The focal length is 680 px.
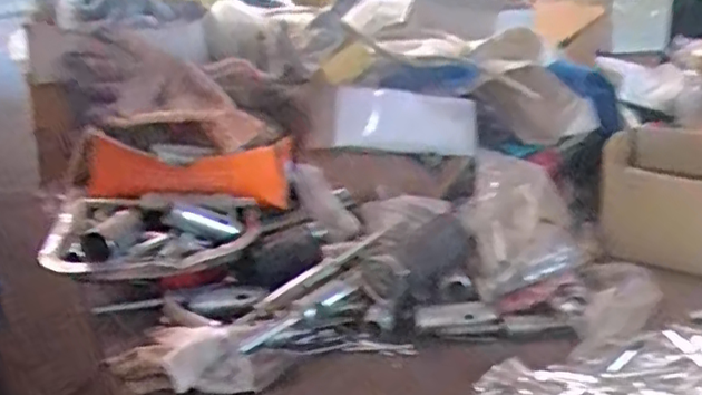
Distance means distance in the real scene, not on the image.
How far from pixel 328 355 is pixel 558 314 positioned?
0.20 metres

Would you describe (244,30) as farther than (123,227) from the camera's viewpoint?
Yes

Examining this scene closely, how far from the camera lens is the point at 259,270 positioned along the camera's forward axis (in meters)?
0.60

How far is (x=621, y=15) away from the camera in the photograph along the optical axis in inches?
42.76

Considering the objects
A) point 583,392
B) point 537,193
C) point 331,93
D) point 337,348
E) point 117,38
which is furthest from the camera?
point 117,38

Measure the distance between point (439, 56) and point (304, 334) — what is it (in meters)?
0.35

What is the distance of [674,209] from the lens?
2.305ft

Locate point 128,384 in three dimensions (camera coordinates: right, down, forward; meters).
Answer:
(-0.157, 0.132, 0.481)

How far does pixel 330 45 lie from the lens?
715mm

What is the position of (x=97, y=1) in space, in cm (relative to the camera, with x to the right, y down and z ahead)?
(-29.5, -22.7, 79.3)

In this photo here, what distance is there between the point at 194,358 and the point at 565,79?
500 millimetres

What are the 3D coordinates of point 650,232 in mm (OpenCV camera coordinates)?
(307, 36, 701)

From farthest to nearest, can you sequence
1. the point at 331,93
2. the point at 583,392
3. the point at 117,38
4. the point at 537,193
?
the point at 117,38 → the point at 331,93 → the point at 537,193 → the point at 583,392

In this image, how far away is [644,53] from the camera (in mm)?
1129

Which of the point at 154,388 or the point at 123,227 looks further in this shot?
the point at 123,227

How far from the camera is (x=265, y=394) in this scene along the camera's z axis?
0.50 m

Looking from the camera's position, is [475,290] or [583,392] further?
[475,290]

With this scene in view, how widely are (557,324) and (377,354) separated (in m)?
0.16

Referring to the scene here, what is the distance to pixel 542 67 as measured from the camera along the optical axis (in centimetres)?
73.6

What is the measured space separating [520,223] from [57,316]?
566 mm

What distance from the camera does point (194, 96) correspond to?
0.69m

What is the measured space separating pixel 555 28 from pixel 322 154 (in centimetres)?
46.7

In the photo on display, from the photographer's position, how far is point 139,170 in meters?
0.62
